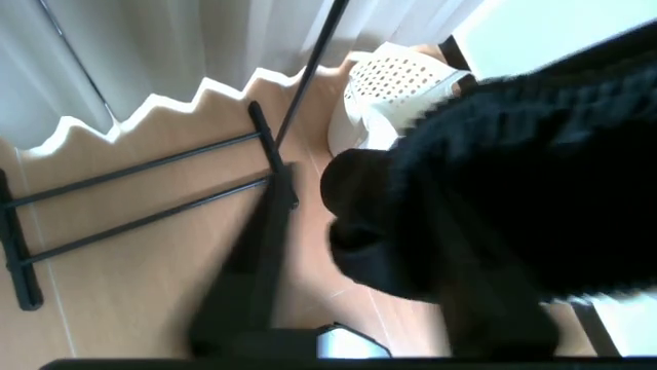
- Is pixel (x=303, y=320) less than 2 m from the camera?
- yes
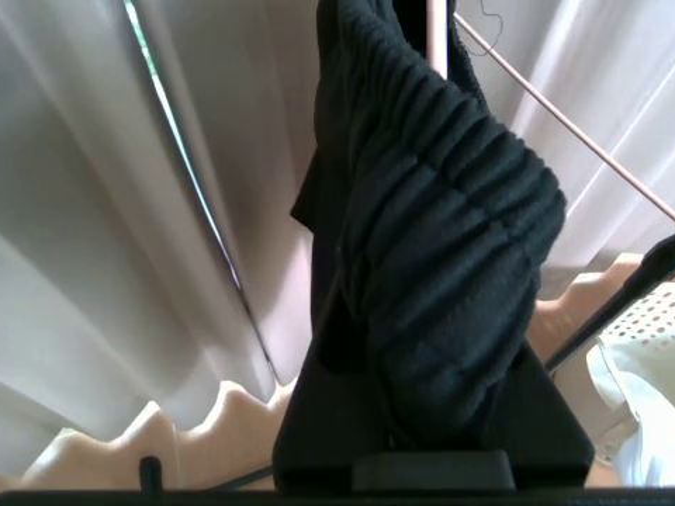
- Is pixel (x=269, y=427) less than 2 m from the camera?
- yes
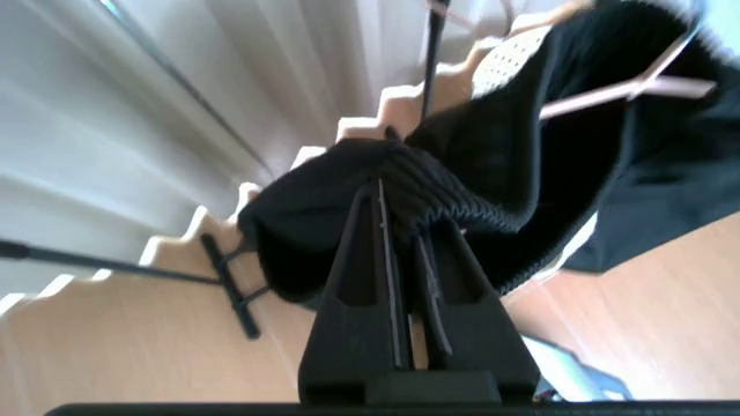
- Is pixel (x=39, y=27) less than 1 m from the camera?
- yes
